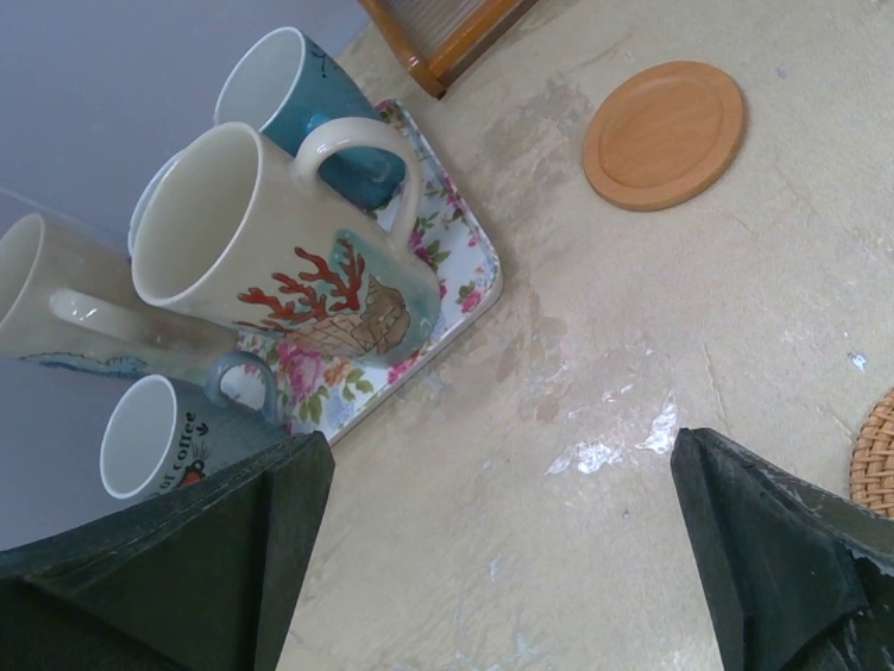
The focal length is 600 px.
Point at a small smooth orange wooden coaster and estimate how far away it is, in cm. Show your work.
Location: (668, 122)
Opposite edges: (591, 184), (736, 87)
Span in the image = sqrt((736 - 591)^2 + (184 - 87)^2) = 174 px
True span ≈ 8.8 cm
Distance from the camera = focal length * true span / span in the image = 600 * 8.8 / 174 = 30.3 cm
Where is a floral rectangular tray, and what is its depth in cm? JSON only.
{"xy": [335, 387], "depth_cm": 38.9}
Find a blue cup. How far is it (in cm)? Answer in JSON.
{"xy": [310, 91], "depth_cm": 33.7}
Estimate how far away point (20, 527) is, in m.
0.373
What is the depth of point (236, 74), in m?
0.376
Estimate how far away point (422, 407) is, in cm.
35.3
